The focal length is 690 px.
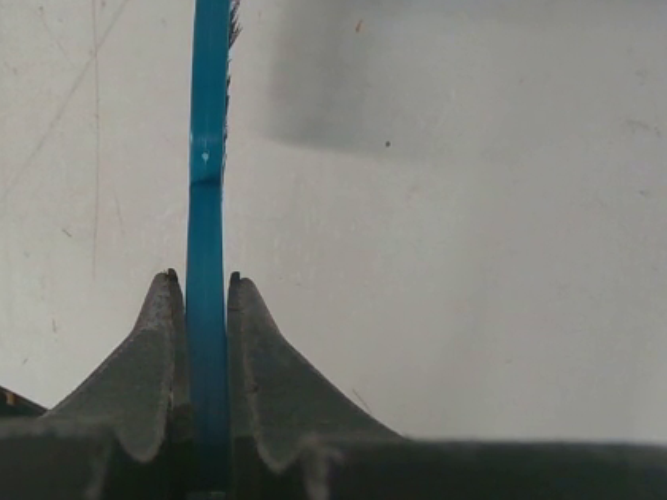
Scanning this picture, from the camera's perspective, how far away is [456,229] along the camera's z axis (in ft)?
0.854

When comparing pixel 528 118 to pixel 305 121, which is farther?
pixel 305 121

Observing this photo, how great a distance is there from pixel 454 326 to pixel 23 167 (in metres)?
0.228

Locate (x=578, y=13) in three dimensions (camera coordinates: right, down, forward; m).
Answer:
(0.075, -0.074, 0.224)

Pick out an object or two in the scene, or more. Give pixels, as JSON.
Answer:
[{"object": "blue hand brush", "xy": [210, 69]}]

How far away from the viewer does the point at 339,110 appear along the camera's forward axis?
0.263 metres

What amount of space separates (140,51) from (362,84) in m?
0.103

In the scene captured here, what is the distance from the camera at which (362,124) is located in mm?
262

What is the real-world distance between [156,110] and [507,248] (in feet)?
0.514

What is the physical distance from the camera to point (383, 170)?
264mm

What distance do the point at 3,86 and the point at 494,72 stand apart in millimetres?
239

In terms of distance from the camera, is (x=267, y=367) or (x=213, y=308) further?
(x=213, y=308)

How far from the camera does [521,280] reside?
10.12 inches

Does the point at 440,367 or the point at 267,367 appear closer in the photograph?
the point at 267,367

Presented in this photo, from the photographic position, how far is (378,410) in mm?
296

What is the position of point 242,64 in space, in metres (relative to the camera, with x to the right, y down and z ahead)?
(-0.037, -0.075, 0.272)

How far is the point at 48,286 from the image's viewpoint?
0.354 metres

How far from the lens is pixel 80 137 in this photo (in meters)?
0.316
